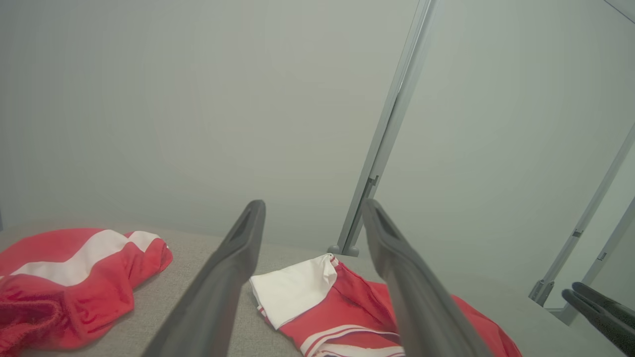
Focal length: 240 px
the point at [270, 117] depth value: 64 cm
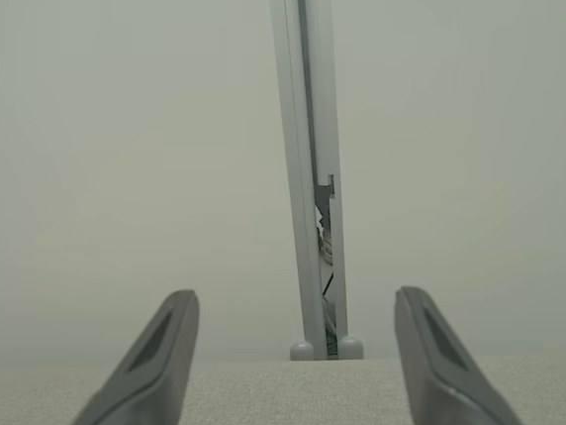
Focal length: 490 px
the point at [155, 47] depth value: 68 cm
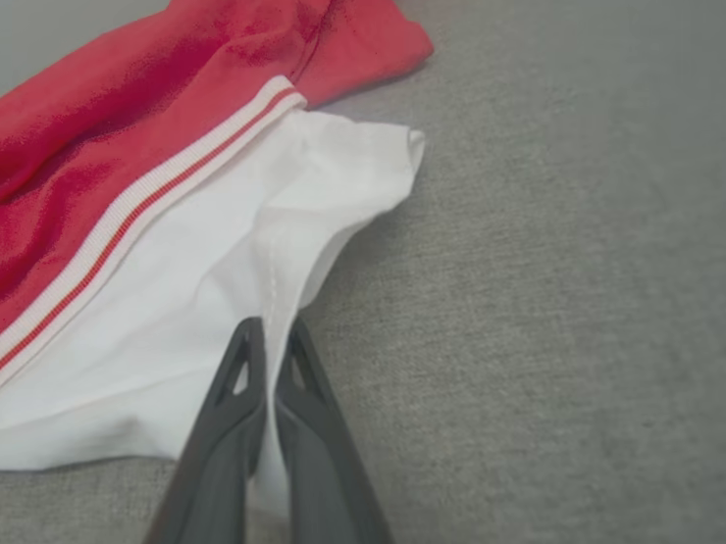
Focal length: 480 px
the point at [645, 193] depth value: 12 cm
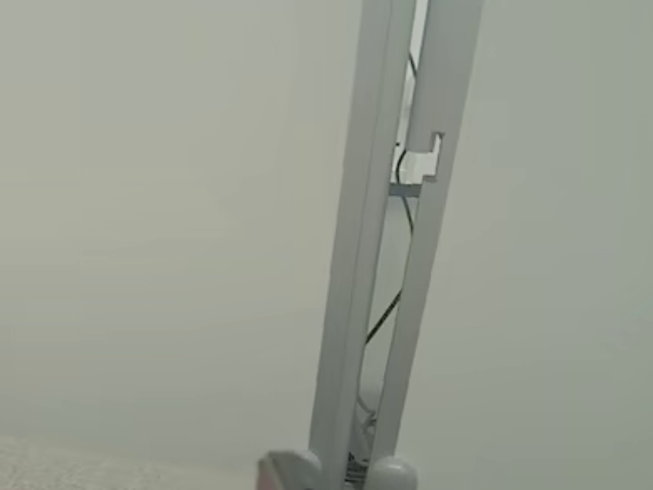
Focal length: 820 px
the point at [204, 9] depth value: 62 cm
